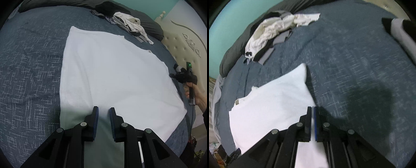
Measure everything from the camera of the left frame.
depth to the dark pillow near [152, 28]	0.646m
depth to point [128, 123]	0.131m
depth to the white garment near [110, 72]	0.160m
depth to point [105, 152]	0.091m
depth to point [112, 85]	0.150m
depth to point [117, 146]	0.100m
